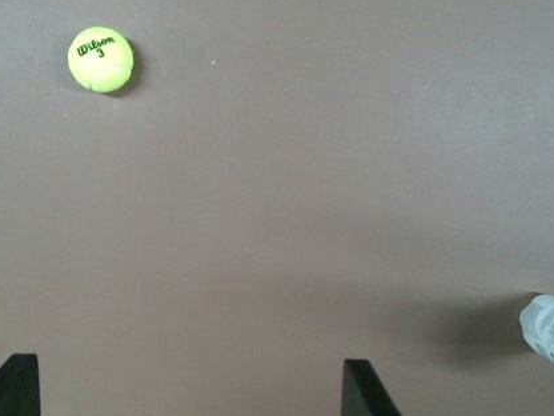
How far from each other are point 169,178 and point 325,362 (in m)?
0.299

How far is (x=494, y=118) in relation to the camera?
2.065 ft

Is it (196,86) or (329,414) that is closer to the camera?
(196,86)

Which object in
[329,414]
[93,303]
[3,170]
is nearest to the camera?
[3,170]

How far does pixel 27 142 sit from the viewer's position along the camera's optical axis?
577 millimetres

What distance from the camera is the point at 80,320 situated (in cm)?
61.8

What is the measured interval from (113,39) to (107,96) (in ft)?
0.260

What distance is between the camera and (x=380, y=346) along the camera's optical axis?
66.2 cm

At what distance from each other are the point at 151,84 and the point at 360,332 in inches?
15.46

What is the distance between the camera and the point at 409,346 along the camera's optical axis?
0.666 metres

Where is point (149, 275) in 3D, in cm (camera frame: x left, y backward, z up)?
(15.5, -61.8, -8.2)

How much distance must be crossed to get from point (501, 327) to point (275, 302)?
0.934 feet

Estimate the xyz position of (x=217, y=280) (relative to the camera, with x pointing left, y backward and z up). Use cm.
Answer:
(7.3, -62.7, -8.8)

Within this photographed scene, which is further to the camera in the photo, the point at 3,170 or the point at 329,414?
the point at 329,414

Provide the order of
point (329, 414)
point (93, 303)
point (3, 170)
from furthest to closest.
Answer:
point (329, 414)
point (93, 303)
point (3, 170)

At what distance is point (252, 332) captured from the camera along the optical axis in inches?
25.28

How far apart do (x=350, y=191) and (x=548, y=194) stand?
0.238 m

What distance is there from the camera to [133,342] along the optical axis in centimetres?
62.9

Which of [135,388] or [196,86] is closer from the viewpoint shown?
[196,86]

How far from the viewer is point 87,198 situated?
1.951ft

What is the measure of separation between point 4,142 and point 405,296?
517 mm

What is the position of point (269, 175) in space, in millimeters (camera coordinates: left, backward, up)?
(10, -613, 39)

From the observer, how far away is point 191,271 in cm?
62.2
